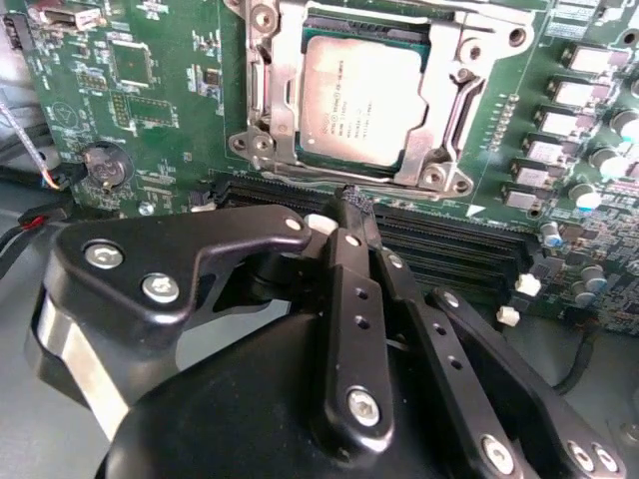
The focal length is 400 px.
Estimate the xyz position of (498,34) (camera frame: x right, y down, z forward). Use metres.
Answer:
(0.057, -0.064, 0.124)

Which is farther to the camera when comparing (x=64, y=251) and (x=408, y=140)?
(x=408, y=140)

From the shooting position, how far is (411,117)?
0.461 feet

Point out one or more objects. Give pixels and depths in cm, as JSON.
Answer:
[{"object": "cpu cover", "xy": [439, 105], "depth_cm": 13.7}, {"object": "green motherboard", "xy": [151, 90], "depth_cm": 16.3}]

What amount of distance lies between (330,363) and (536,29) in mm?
122

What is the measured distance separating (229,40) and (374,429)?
0.454ft

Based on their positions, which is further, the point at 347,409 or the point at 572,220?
the point at 572,220

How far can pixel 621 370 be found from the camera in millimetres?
176

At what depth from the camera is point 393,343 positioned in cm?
9.4

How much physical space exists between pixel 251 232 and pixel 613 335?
192 mm

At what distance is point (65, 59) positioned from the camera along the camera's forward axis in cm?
16.3

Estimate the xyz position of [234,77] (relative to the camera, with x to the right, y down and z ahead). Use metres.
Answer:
(-0.033, -0.062, 0.152)

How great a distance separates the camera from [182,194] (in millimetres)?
194

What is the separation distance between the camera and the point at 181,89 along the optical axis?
0.526 feet

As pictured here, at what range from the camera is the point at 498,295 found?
7.20 inches

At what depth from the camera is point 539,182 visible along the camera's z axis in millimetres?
145

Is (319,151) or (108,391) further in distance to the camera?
(319,151)
